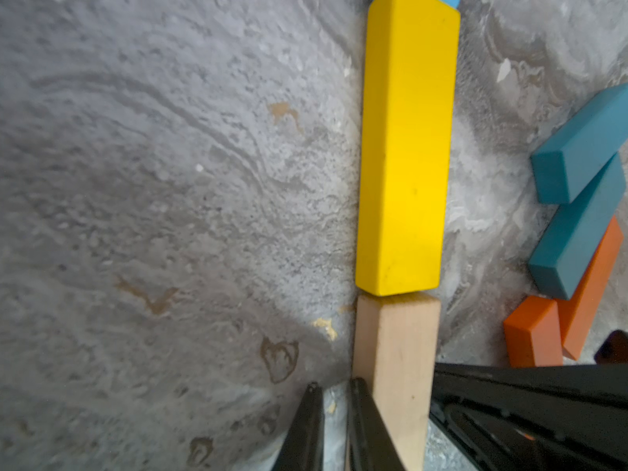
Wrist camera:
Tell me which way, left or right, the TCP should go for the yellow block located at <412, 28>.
Right.
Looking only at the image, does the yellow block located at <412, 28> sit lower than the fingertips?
No.
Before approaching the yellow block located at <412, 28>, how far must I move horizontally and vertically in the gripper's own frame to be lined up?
Right 2.3 cm; up 10.6 cm.
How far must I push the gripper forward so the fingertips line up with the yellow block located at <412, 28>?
3.6 cm.
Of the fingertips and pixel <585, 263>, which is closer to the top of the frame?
Pixel <585, 263>.
